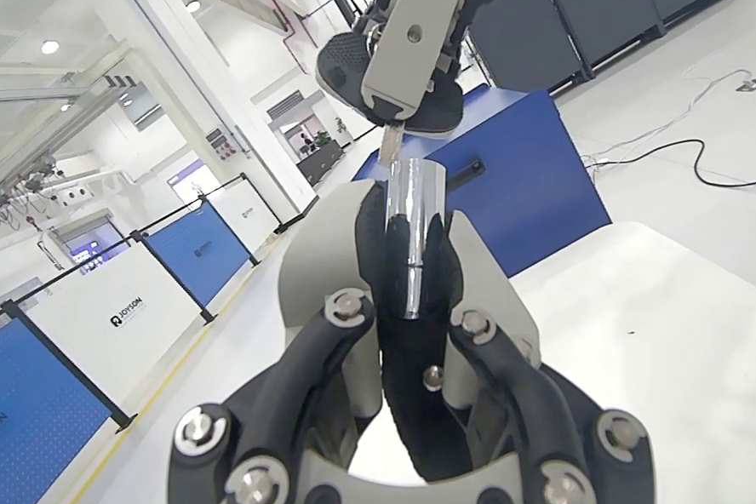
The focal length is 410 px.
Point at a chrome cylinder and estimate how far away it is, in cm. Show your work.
Position in the image: (418, 183)
Edges: (387, 238), (440, 239)
Apparent span = √((440 − 387)² + (239 − 238)²) = 53 px
Actual span ≈ 1.6 cm
Depth = focal length × actual span / apparent span = 410 × 1.6 / 53 = 12.4 cm
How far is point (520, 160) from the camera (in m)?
0.619
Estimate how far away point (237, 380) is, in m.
2.519
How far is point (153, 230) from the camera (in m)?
4.313
